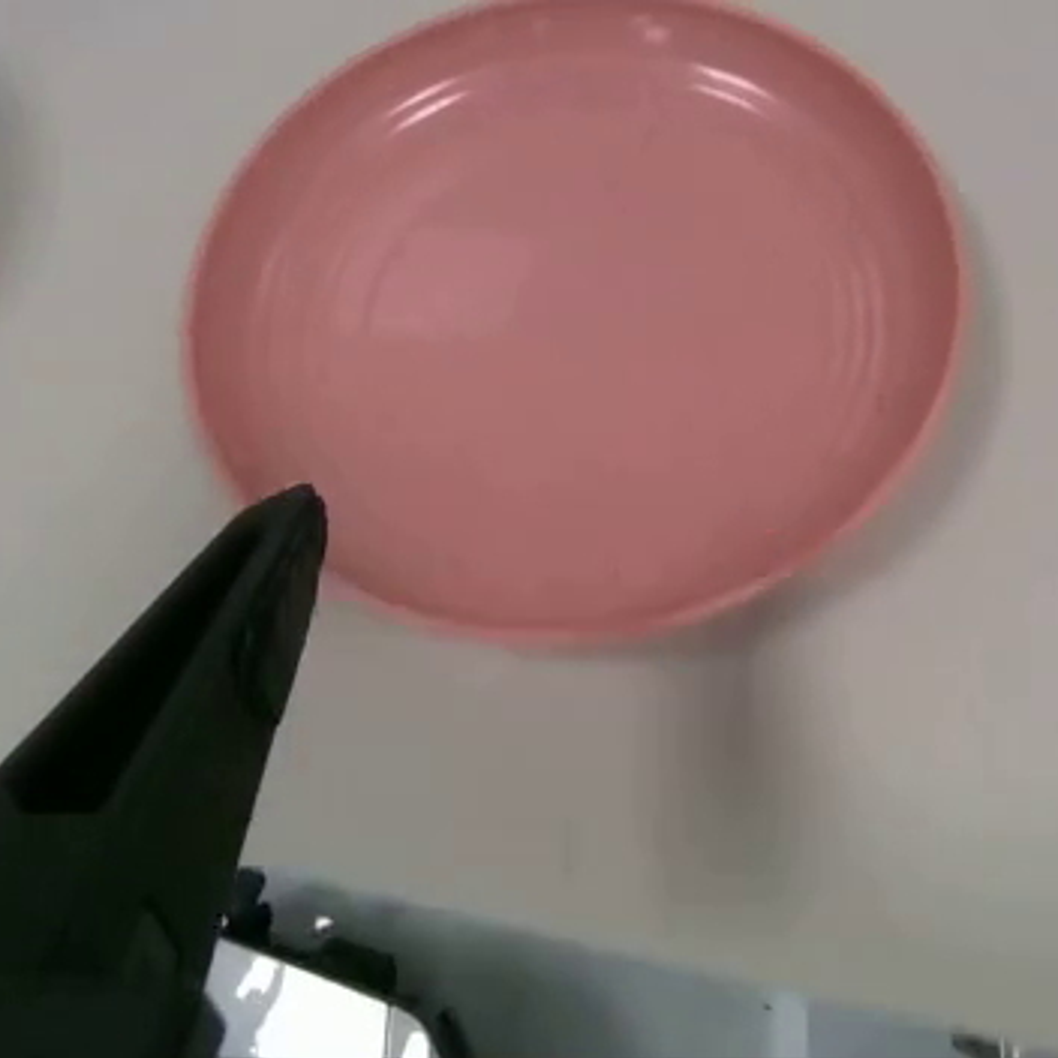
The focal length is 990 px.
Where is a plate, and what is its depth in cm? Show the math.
Location: (572, 302)
Edge pixels: (187, 321), (957, 321)
Apparent size = 957 - 187 = 770 px
True size ~ 16.5 cm
Distance = focal length * true size / apparent size = 990 * 16.5 / 770 = 21.2 cm
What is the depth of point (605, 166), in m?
0.239
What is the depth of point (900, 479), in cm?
18.8
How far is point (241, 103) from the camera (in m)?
0.262
